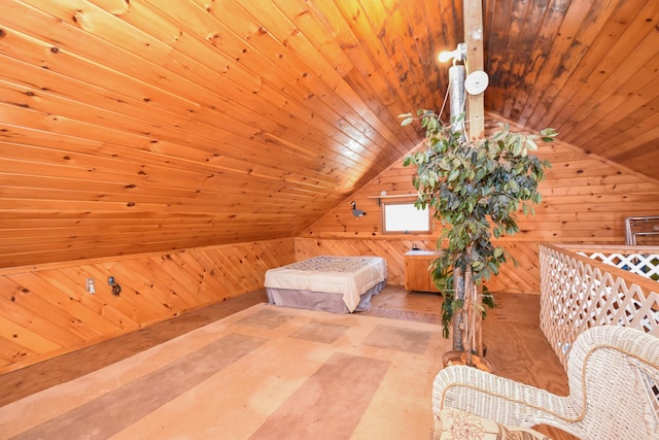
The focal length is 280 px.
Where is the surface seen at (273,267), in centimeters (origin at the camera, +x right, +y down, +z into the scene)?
(-111, 93, 561)

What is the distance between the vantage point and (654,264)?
113 inches

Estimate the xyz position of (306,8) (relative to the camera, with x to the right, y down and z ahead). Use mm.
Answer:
(-131, -1191, 1605)

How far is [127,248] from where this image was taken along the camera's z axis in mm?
3215

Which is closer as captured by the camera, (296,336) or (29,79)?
(29,79)

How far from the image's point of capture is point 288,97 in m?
2.23

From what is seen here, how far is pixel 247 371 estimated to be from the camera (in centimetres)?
236

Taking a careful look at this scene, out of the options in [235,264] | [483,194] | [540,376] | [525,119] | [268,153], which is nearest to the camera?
[483,194]

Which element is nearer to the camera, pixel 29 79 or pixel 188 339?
pixel 29 79

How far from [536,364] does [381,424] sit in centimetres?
154

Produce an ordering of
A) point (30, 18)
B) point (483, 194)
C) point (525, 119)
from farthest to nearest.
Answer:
1. point (525, 119)
2. point (483, 194)
3. point (30, 18)

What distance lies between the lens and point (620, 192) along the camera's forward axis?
393cm

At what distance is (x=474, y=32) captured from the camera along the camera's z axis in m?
2.08

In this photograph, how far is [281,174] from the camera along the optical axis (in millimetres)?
3363

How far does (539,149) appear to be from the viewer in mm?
4289

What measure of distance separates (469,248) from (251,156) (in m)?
2.04

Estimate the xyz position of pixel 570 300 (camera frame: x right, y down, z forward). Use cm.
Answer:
(192, 64, 226)

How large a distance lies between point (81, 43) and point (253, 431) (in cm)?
218

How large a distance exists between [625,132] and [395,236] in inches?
125

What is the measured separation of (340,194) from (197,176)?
2.90 meters

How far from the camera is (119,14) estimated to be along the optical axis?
123cm

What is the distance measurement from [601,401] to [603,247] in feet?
8.62

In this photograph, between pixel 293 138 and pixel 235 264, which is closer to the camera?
pixel 293 138
